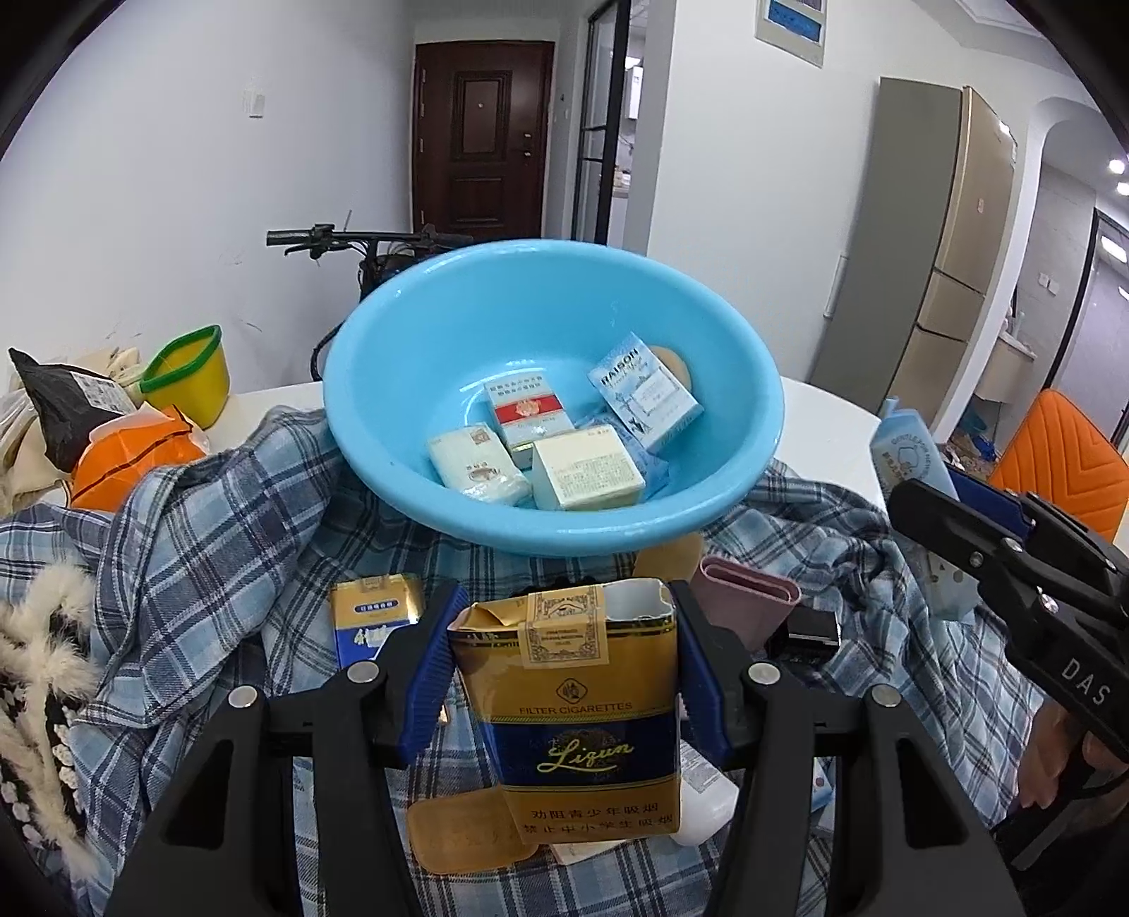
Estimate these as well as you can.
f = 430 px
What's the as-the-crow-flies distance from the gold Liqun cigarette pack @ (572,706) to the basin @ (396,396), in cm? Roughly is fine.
27 centimetres

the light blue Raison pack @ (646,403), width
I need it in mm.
57 millimetres

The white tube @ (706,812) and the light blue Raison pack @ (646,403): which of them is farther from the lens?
The light blue Raison pack

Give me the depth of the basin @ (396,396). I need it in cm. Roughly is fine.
30 centimetres

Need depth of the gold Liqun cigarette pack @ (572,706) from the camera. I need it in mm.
94 millimetres

